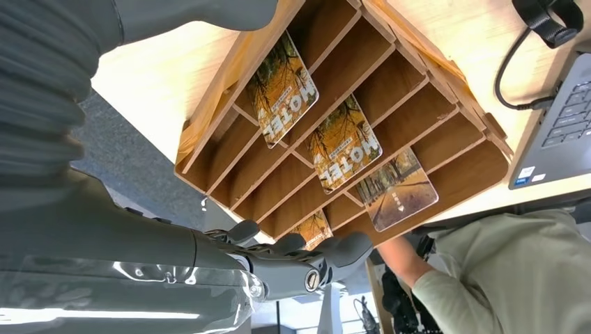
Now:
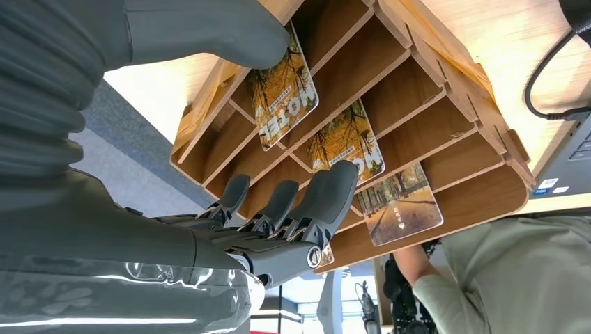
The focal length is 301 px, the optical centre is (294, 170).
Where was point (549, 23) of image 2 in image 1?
[507, 23]
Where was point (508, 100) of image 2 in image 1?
[482, 94]
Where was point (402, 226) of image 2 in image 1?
[402, 209]
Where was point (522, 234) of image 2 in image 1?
[513, 229]
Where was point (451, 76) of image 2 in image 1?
[431, 67]
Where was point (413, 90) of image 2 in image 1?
[400, 81]
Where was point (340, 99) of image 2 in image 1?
[336, 94]
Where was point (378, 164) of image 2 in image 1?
[376, 149]
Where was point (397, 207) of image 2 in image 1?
[395, 191]
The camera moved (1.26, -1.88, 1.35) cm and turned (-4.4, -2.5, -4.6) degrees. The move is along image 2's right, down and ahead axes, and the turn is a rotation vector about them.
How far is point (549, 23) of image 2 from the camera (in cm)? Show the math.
In image 1: (507, 23)
Lens distortion: small
With the camera's turn undone = (507, 23) rotated by (4.4, 2.5, 4.6) degrees = (550, 7)
Disparity in y = 7 − 23 = -16 px
Pixels from centre = 7 − 170 = -163 px
Depth = (focal length × move down − pixels from centre × move ahead) / disparity = (301 × (-1.88) − (-163) × 1.35) / (-16) = (-565.88 − (-220.05)) / (-16) = -345.83 / (-16) = 21.6 cm
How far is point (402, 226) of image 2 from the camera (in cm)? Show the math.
In image 1: (402, 209)
Lens distortion: small
With the camera's turn undone = (402, 209) rotated by (4.4, 2.5, 4.6) degrees = (414, 195)
Disparity in y = 195 − 226 = -31 px
Pixels from centre = 195 − 170 = 25 px
Depth = (focal length × move down − pixels from centre × move ahead) / disparity = (301 × (-1.88) − 25 × 1.35) / (-31) = (-565.88 − 33.75) / (-31) = -599.63 / (-31) = 19.3 cm
